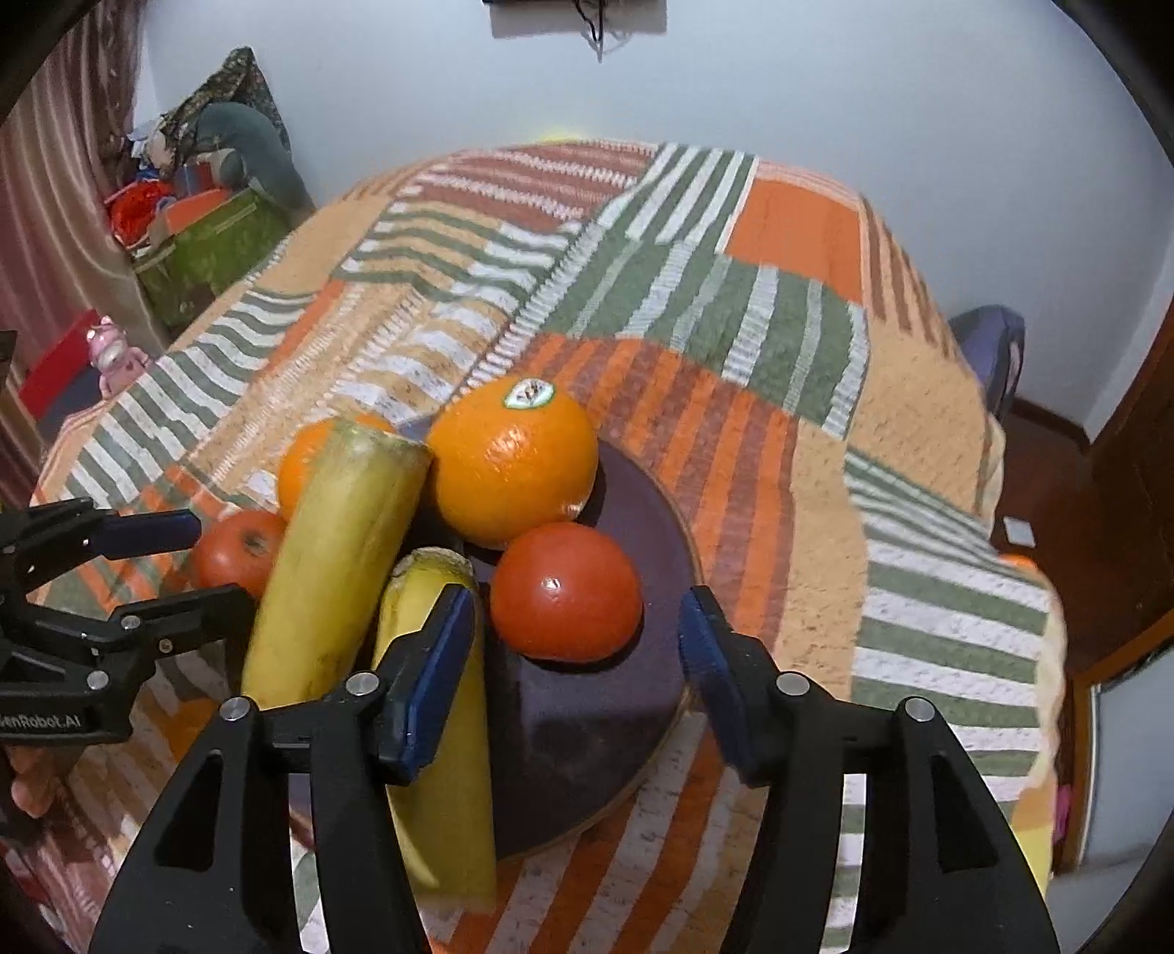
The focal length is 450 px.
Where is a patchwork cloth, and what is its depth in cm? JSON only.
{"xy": [731, 312], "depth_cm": 24.3}
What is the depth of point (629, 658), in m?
0.138
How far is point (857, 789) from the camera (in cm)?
10.6
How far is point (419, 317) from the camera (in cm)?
28.8
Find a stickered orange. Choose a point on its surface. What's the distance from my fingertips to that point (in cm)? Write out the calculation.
Where the fingertips would meet: pixel (578, 611), depth ≈ 12.9 cm
Stickered orange: pixel (515, 448), depth ≈ 14.5 cm
Ahead = object depth − fingertip depth = 14.5 − 12.9 = 1.6 cm
Right of the fingertips ≈ -2.0 cm
Down from the fingertips ≈ -4.9 cm
Total distance = √(ahead² + right² + down²) = √(1.6² + (-2.0)² + (-4.9)²) = 5.5 cm
